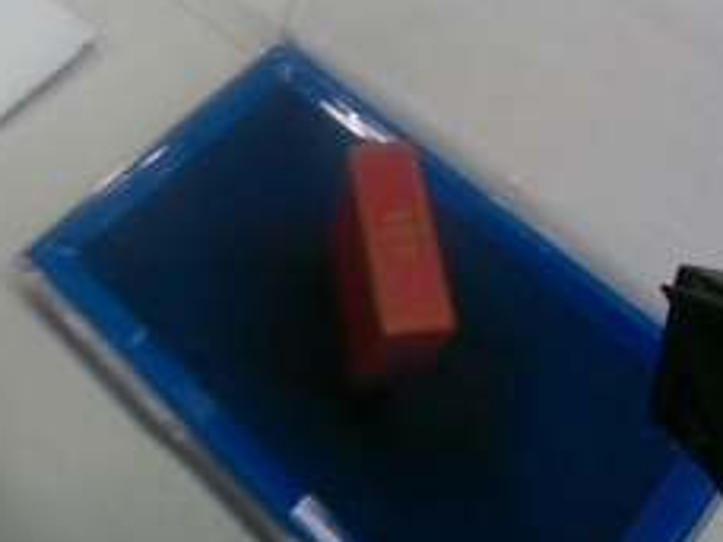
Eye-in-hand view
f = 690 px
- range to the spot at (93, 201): 5.8 inches
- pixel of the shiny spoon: not visible
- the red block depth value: 4.2 inches
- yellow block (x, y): not in this picture
